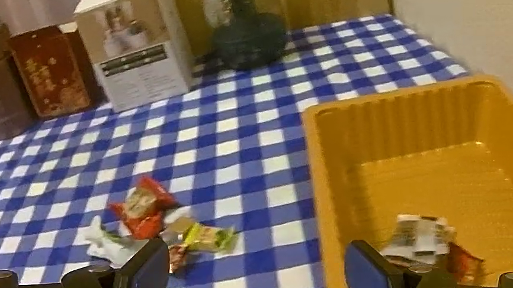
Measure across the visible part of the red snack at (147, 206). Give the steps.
Actual span: about 5.6 cm
Endpoints: (125, 225), (166, 191)
Apparent span = sqrt((166 - 125)^2 + (225 - 191)^2) = 53 px
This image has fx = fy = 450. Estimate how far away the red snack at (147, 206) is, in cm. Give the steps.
Distance = focal length * actual span / apparent span = 450 * 5.6 / 53 = 47.5 cm
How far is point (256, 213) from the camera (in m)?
0.427
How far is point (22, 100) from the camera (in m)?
0.712
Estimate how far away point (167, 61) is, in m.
0.663
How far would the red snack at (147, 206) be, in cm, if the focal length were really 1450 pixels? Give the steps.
Distance = focal length * actual span / apparent span = 1450 * 5.6 / 53 = 153.2 cm
